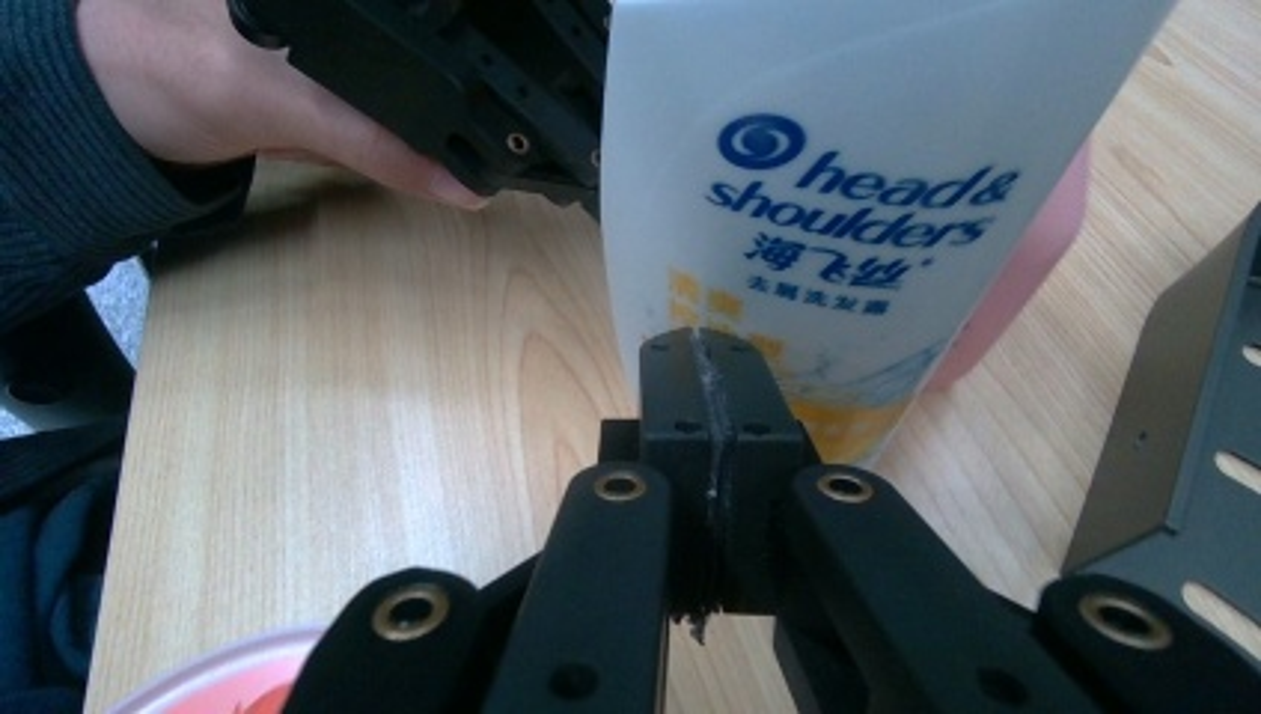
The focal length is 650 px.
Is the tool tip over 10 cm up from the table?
no
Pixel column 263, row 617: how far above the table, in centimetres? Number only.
0.0
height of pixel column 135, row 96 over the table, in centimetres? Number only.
7.0
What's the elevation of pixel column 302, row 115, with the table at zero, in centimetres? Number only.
6.9
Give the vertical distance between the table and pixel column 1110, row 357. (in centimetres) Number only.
0.0
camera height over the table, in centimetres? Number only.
16.7
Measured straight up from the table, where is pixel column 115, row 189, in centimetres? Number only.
4.5
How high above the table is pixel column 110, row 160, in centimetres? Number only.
5.4
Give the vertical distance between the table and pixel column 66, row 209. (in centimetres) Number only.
4.3
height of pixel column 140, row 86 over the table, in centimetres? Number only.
7.2
